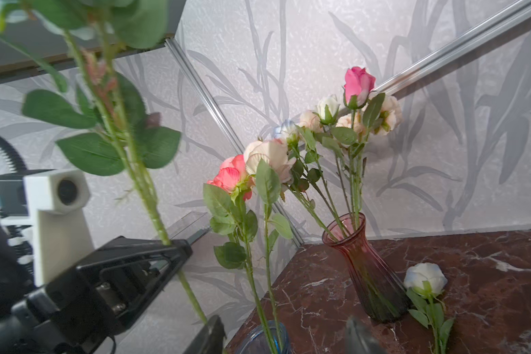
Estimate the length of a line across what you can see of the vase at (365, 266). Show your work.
Real size ≈ 21.0 cm
Endpoints: (346, 233), (395, 320)
Size in pixels = √((395 - 346)² + (320 - 233)²) = 100 px
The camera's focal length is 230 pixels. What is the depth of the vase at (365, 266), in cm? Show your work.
Depth = focal length · real size / size in pixels = 230 · 21.0 / 100 = 48.3 cm
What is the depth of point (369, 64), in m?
0.545
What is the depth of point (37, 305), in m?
0.161
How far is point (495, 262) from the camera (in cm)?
46.6
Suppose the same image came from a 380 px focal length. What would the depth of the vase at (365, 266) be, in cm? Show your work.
Depth = focal length · real size / size in pixels = 380 · 21.0 / 100 = 79.8 cm
